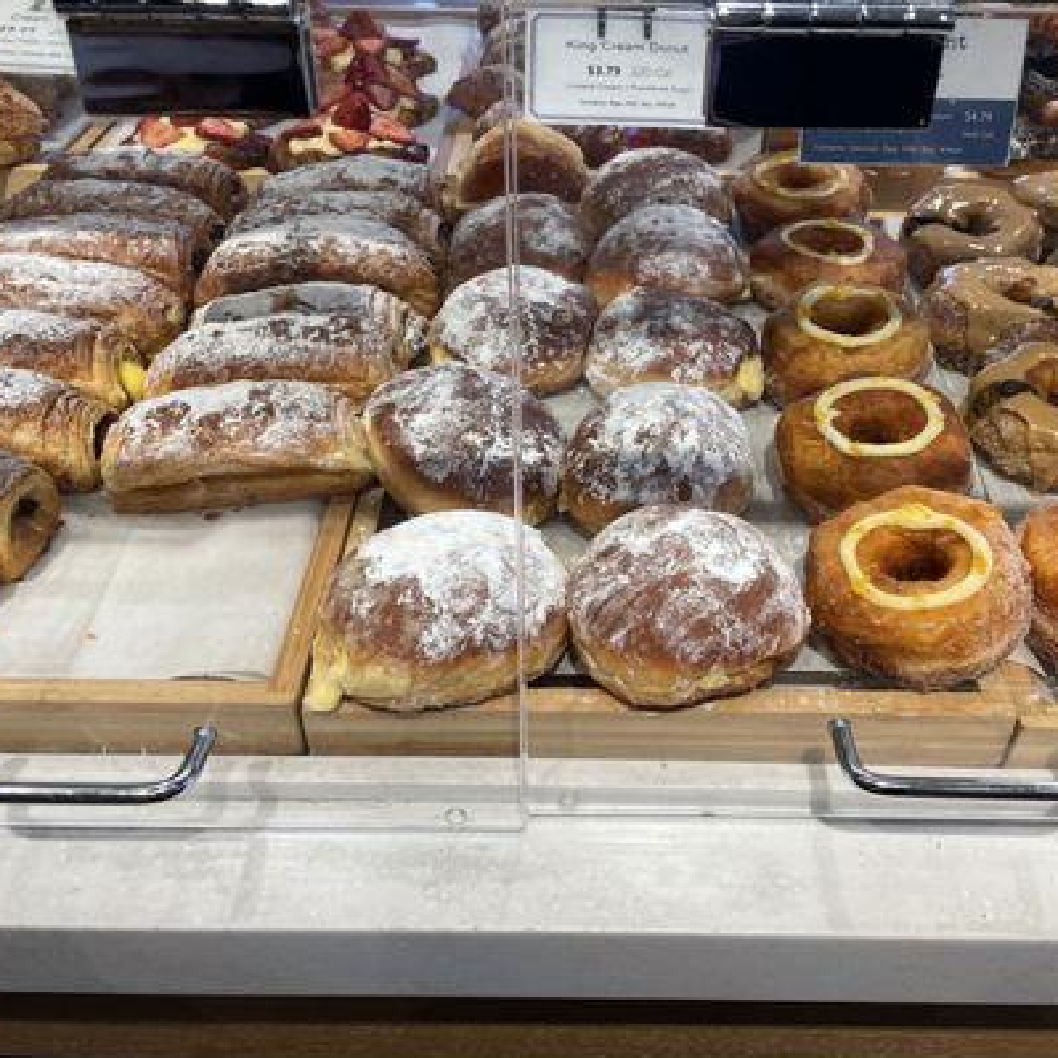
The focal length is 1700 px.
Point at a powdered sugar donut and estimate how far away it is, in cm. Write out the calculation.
Pixel: (438, 616)
Edge pixels: (314, 664), (560, 568)
Span in the image = √((560 − 314)² + (664 − 568)²) = 264 px
Physical span ≈ 10.5 cm
Distance from the camera = focal length × physical span / span in the image = 1700 × 10.5 / 264 = 67.6 cm
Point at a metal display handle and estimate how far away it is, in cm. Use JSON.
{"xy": [51, 788], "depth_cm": 61.4}
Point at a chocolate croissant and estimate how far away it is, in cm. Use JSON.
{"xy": [59, 293], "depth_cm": 86.0}
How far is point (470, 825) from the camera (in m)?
0.672
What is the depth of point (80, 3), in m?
0.601
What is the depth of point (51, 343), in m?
0.817
